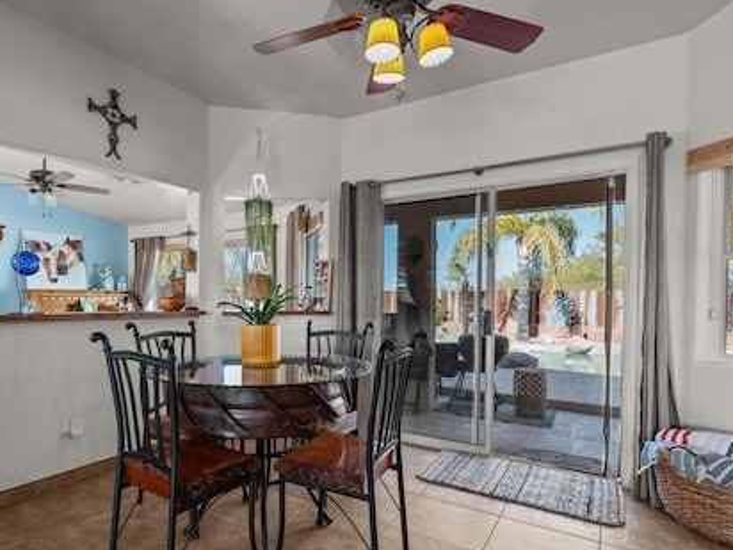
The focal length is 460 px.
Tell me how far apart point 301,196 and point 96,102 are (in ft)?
5.58

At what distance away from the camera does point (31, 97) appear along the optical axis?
2.50 m

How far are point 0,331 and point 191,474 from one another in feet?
5.15

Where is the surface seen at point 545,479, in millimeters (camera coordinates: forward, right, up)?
(3124, 1133, -1342)

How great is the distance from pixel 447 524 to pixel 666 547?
3.31 feet

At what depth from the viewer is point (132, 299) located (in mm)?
7294

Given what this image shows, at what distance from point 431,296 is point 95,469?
280 cm

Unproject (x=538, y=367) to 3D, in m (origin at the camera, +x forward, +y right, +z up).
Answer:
(4.36, 1.49, -0.85)

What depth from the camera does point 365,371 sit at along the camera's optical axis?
2204 mm

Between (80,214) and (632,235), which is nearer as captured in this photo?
(632,235)

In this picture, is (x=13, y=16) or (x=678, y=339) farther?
(x=678, y=339)

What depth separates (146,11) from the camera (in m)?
2.54

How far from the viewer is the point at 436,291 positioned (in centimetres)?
390

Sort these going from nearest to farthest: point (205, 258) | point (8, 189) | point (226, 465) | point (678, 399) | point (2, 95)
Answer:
1. point (226, 465)
2. point (2, 95)
3. point (678, 399)
4. point (205, 258)
5. point (8, 189)

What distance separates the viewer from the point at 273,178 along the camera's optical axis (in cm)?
390

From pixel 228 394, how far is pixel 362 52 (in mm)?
2377

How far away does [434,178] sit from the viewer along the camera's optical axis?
3.82 m

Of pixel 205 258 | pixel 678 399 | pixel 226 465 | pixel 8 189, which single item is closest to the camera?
pixel 226 465

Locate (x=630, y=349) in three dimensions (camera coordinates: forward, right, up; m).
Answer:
(3.20, 1.64, -0.49)

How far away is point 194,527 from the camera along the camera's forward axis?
2.06 meters

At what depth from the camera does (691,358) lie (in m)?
2.96

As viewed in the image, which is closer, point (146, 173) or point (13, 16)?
point (13, 16)

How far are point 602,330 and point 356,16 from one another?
2.97 metres
